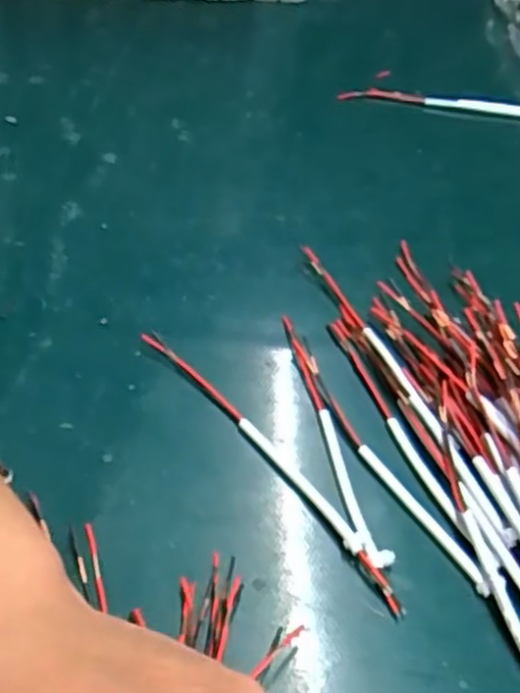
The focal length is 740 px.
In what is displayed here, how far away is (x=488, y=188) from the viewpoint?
0.452 meters

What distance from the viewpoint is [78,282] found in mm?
362

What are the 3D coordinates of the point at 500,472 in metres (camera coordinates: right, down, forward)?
(0.093, 0.049, 0.279)

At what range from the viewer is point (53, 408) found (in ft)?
1.003

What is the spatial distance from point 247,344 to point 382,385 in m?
0.066

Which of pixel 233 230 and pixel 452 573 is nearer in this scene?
pixel 452 573

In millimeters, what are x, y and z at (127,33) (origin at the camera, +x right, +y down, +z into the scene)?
(-101, -237, 576)

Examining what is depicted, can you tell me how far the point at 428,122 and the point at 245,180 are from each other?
6.37 inches

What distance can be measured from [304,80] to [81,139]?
17.4cm

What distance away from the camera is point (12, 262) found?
0.365 meters

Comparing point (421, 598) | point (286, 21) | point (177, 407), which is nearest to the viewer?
point (421, 598)

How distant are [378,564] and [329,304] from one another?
0.475 feet

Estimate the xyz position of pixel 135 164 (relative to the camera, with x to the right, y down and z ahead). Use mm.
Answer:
(-73, -106, 440)

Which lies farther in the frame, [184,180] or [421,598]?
[184,180]

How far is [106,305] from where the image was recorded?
0.352 metres

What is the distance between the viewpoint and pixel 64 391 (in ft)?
1.031

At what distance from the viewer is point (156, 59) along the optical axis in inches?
21.65

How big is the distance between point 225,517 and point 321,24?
478 millimetres

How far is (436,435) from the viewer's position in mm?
299

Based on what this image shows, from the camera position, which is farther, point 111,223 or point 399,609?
point 111,223

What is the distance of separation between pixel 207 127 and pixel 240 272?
5.64 inches

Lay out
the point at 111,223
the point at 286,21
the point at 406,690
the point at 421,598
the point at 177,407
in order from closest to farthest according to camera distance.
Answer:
the point at 406,690
the point at 421,598
the point at 177,407
the point at 111,223
the point at 286,21

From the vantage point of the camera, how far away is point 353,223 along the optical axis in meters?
0.419
